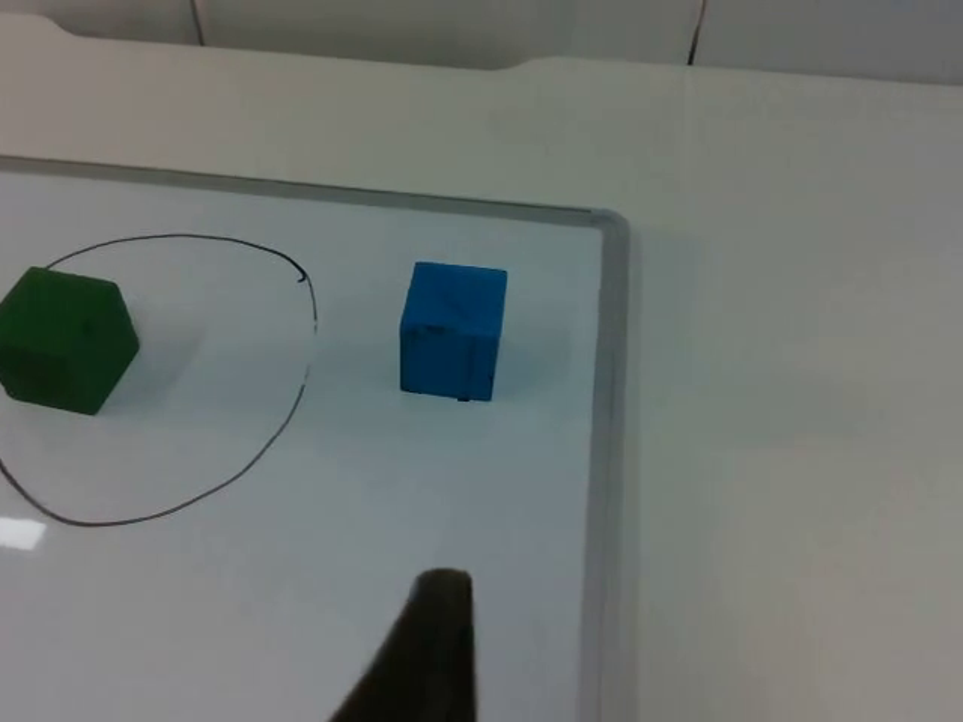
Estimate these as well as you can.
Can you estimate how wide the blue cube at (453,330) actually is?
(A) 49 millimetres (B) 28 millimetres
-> A
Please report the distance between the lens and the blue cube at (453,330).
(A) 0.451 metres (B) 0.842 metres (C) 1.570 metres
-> A
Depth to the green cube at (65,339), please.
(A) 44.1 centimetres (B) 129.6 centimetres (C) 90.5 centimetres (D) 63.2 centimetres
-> A
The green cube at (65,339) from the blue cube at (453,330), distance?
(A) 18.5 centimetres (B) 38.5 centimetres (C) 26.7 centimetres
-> A
